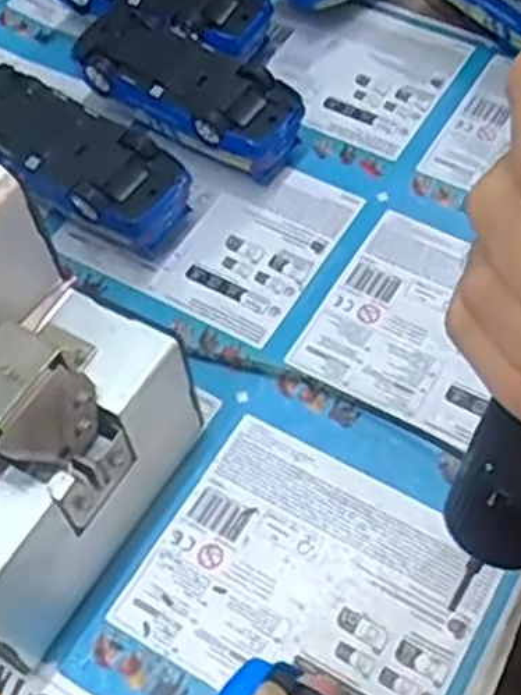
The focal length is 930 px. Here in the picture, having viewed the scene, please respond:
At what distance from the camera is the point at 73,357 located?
35.4cm

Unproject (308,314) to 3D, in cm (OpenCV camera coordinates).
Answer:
(2.4, -1.7, 46.4)

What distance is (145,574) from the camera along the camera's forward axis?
15.56 inches

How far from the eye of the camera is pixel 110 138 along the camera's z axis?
477mm

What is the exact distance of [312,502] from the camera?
0.407 m

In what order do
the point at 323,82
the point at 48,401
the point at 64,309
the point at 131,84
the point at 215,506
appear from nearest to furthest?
1. the point at 48,401
2. the point at 64,309
3. the point at 215,506
4. the point at 131,84
5. the point at 323,82

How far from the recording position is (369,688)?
1.190 feet

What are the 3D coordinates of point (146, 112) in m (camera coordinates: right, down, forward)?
(-0.061, -0.128, 0.505)

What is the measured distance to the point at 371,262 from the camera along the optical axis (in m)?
0.474

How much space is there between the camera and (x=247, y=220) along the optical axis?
494 mm

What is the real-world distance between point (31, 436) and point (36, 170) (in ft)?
0.617

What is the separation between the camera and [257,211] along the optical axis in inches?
19.64

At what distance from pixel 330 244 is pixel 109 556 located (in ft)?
0.632

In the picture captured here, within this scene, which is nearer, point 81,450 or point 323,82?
point 81,450

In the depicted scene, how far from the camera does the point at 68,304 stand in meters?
0.373

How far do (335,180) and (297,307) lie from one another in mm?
86

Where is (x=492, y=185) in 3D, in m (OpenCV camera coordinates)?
(0.053, -0.037, 0.207)

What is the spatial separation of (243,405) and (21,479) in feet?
0.424

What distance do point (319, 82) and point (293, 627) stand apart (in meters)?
0.321

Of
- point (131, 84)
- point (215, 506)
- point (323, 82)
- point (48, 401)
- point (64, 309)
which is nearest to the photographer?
point (48, 401)

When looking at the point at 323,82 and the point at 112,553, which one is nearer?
the point at 112,553

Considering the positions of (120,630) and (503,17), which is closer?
(120,630)

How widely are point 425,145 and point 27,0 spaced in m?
0.280
